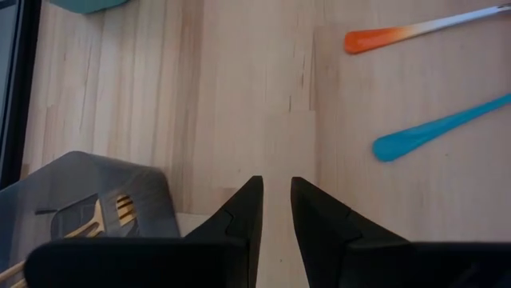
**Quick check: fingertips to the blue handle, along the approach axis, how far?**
7.8 cm

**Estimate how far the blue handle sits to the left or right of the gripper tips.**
right: 9.0 cm

